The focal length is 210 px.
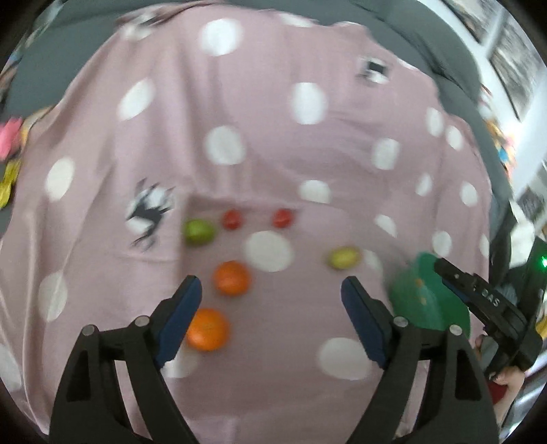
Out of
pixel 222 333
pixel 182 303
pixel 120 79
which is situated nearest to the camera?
pixel 182 303

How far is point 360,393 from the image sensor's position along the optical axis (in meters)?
0.18

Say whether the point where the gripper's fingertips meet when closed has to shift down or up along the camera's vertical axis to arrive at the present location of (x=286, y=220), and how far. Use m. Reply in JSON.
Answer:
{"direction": "up", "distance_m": 0.040}

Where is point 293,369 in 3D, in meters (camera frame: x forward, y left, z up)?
(0.197, -0.022, -0.166)

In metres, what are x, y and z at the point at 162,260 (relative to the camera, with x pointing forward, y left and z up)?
(0.213, 0.127, -0.042)

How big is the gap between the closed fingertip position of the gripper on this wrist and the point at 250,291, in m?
0.14

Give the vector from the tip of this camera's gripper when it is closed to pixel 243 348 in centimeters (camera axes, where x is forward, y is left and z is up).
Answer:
(6.8, 3.3, -10.1)

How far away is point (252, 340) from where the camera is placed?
208 mm

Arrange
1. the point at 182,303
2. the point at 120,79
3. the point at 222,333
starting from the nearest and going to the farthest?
the point at 182,303, the point at 222,333, the point at 120,79

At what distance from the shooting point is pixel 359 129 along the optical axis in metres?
0.34

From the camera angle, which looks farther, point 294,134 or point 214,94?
point 294,134

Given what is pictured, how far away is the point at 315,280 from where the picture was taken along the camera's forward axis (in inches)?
11.68

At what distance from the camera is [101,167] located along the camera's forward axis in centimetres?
22.9

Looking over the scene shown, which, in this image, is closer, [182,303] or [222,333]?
[182,303]

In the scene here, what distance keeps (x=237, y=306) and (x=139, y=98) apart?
0.34 metres

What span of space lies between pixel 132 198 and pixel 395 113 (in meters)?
0.49

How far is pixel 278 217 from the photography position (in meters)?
0.33

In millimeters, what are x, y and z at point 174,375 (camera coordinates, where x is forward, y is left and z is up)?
(135, 89, -137)

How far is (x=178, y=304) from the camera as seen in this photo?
3.23 inches

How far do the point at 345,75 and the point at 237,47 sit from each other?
193 mm

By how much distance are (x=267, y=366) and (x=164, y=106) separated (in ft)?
1.25

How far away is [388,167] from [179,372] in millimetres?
504

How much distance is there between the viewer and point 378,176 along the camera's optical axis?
41.9 centimetres

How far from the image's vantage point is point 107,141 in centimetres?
23.5

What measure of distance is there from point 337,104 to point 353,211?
232mm

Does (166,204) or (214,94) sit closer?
(166,204)

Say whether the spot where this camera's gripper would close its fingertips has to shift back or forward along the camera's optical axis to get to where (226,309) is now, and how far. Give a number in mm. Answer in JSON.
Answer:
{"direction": "forward", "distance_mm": 94}
